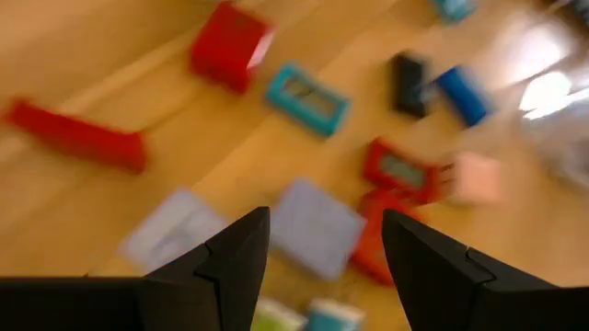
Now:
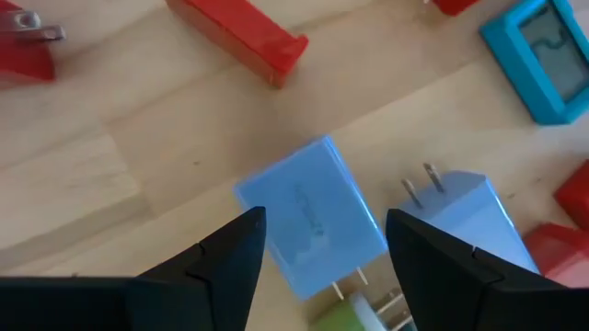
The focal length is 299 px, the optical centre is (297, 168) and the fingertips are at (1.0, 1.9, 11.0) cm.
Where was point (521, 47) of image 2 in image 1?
[288, 100]
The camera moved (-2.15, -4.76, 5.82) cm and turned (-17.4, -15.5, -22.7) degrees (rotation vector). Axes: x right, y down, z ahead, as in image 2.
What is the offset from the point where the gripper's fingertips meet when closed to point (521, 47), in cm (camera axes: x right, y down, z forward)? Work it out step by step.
In image 1: (288, 100)
Lens distortion: small
With the camera's turn undone = (288, 100) rotated by (17.4, 15.5, 22.7) degrees = (425, 10)
Disparity in x = 425 - 521 = -96 px
Pixels from centre = 425 - 297 = 128 px
Depth = (focal length × move right - pixels from centre × move ahead) / disparity = (299 × (-2.15) - 128 × 5.82) / (-96) = (-642.85 - 744.96) / (-96) = -1387.81 / (-96) = 14.5 cm
Right of the camera ≈ 11.0 cm
Down from the camera ≈ -6.0 cm
From the fingertips = (right, down, depth) - fingertips = (11.0, -6.0, 14.5) - (1.0, 1.9, 11.0) = (10.0, -7.9, 3.5) cm
Would closing now pinch that exact spot? no
